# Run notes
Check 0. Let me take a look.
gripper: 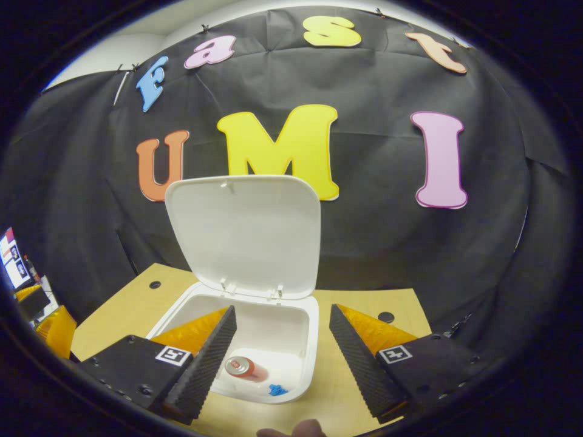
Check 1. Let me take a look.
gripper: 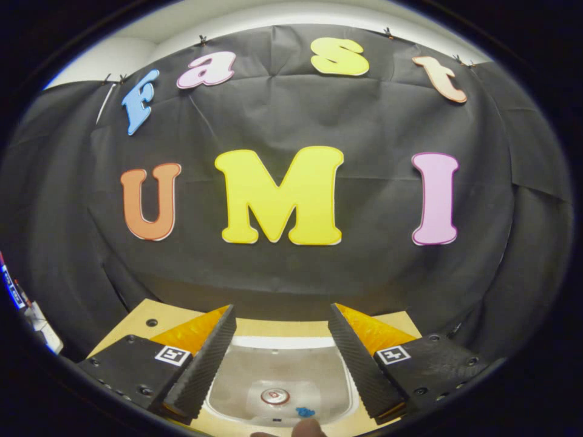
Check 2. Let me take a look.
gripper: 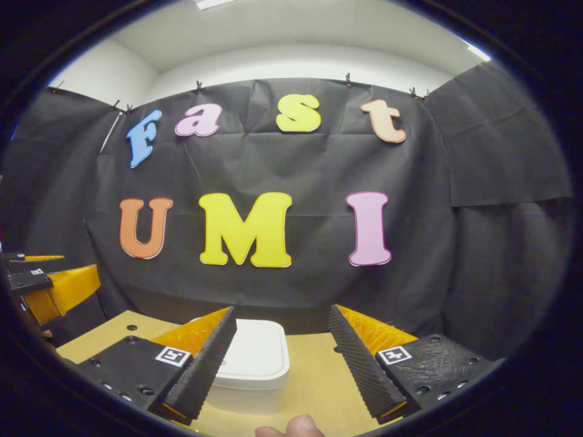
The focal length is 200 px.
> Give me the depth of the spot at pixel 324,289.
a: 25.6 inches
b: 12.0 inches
a: 25.6 inches
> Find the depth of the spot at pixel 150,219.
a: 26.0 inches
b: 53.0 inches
a: 26.0 inches
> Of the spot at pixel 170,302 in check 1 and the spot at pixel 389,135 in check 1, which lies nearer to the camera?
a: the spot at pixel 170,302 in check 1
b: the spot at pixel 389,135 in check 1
b: the spot at pixel 389,135 in check 1
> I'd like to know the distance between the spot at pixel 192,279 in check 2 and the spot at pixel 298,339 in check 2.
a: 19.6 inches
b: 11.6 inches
a: 19.6 inches
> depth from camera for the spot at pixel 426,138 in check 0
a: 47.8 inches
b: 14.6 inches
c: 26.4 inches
b: 14.6 inches
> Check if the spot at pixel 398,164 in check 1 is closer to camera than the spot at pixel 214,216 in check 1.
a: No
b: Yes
b: Yes
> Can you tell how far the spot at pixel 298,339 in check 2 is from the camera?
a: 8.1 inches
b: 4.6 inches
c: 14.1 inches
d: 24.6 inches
d: 24.6 inches
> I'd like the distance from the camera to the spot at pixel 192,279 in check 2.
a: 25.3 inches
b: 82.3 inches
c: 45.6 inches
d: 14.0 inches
a: 25.3 inches
